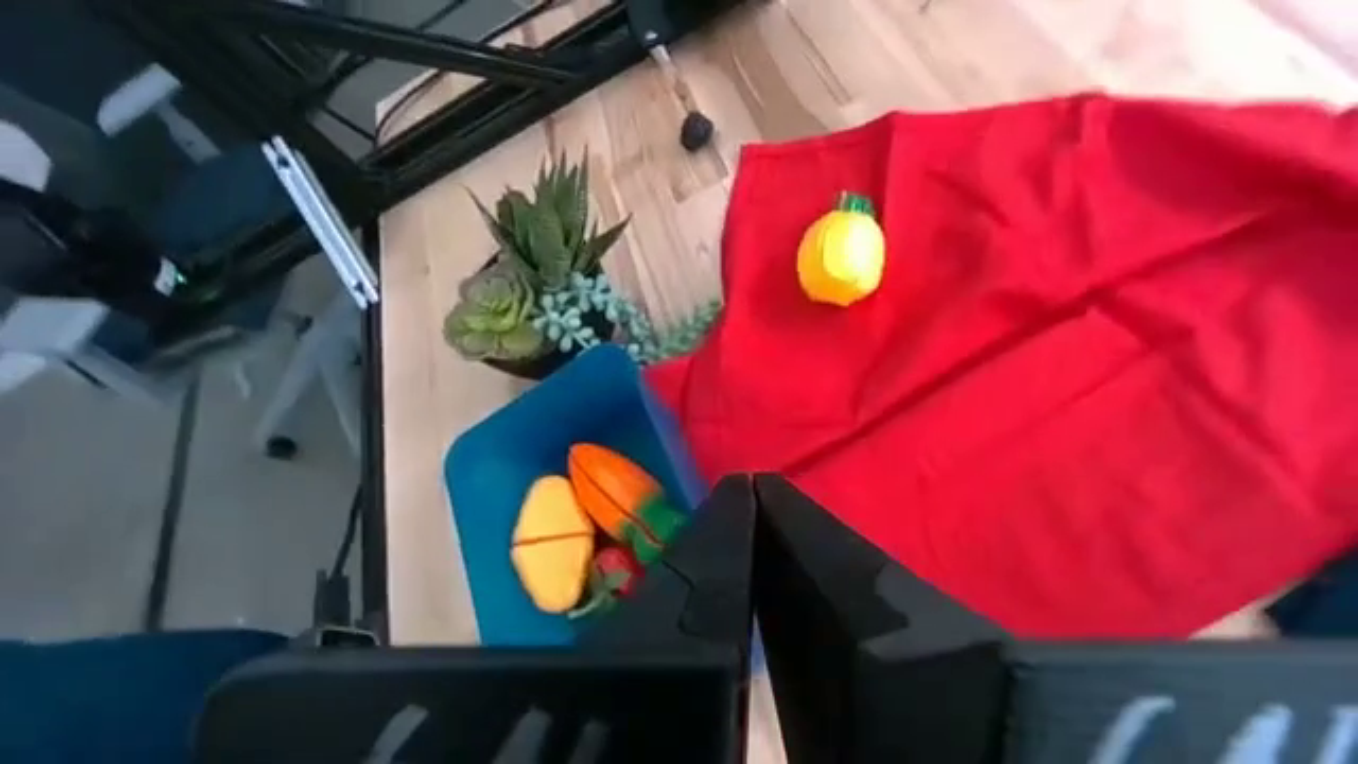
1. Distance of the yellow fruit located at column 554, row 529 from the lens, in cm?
The yellow fruit located at column 554, row 529 sits about 38.2 centimeters away.
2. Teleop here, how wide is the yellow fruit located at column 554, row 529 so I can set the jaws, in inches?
About 1.7 inches, judging by the image.
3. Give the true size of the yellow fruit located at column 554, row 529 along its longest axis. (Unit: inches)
I'd put the yellow fruit located at column 554, row 529 at 3.0 inches.
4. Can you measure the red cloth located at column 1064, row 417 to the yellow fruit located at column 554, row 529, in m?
They're about 0.270 meters apart.
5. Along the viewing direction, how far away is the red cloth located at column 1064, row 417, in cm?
It's roughly 33.3 centimeters from the lens.
